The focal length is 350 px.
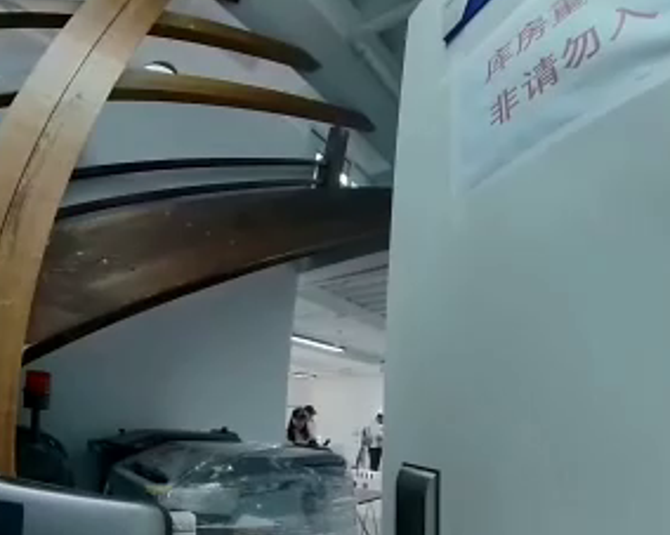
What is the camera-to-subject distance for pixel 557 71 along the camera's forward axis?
280 mm

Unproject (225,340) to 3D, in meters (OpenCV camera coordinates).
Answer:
(-0.746, 0.460, 2.427)

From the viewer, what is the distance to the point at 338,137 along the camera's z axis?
142.83 inches

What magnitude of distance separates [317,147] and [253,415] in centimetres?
245.4

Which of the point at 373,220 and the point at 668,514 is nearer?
the point at 668,514

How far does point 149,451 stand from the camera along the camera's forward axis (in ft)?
3.501

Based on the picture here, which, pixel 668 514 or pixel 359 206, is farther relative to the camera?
pixel 359 206

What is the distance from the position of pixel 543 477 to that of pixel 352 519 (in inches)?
42.36

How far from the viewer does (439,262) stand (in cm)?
38.8

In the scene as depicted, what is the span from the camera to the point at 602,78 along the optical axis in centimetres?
23.0

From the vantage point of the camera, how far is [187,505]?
28.42 inches

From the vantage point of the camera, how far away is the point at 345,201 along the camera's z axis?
142.1cm

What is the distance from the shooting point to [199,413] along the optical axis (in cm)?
212.6

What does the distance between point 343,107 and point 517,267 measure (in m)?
1.257

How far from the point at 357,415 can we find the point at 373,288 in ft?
5.645

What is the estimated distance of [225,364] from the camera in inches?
93.12

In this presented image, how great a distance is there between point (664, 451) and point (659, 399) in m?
0.029

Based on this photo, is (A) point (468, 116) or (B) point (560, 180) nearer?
(B) point (560, 180)

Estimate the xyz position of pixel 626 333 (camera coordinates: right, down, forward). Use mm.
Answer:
(169, 29, 163)

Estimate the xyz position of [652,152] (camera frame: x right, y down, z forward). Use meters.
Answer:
(0.191, -0.090, 0.177)

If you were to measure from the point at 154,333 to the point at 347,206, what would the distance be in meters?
1.437

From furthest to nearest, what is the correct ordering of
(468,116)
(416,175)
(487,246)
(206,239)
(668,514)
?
(206,239)
(416,175)
(468,116)
(487,246)
(668,514)

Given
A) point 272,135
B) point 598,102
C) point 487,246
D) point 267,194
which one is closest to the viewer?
point 598,102
